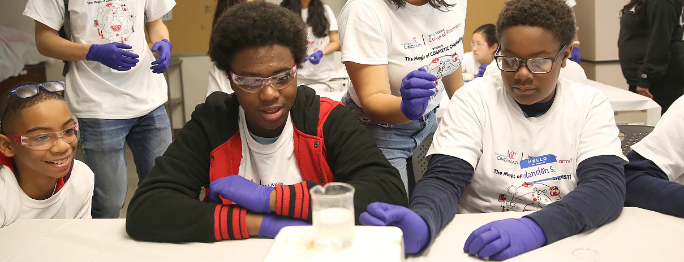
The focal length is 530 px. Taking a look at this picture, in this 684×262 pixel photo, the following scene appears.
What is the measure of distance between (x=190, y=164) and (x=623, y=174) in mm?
1075

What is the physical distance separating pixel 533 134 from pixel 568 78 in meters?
1.42

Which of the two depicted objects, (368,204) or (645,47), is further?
(645,47)

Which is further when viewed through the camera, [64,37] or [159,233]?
[64,37]

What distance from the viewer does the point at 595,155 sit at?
1.29 m

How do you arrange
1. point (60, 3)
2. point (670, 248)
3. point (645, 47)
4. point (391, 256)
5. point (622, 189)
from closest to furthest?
point (391, 256), point (670, 248), point (622, 189), point (60, 3), point (645, 47)

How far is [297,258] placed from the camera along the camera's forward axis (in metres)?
0.81

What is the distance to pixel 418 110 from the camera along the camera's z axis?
132cm

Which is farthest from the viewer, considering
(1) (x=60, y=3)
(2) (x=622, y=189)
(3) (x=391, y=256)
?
(1) (x=60, y=3)

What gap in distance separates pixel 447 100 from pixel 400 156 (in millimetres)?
1477

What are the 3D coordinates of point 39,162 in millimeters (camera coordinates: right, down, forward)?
(-883, 93, 1535)

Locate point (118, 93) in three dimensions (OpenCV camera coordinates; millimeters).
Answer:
(-865, -146, 2032)

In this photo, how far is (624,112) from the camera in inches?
114

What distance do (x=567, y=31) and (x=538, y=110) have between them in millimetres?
217

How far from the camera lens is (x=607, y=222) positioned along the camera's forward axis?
1165mm

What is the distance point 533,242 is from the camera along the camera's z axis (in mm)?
1039

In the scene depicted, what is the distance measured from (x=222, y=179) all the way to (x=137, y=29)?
1.16 m

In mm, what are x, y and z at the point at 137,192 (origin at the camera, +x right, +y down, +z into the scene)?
(-490, 147, 1262)

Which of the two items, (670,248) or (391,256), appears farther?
(670,248)

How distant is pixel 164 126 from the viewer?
2.16 meters

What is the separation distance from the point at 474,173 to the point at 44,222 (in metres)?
1.11

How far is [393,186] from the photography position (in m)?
1.28

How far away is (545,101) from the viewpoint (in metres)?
1.41
